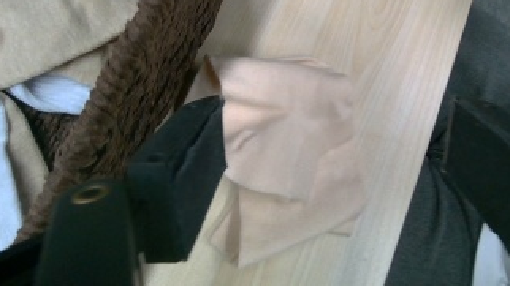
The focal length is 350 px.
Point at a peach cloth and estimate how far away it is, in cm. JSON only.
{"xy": [292, 155], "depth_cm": 22.0}
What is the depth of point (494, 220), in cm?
7.9
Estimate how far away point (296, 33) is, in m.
0.239
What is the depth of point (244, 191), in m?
0.214
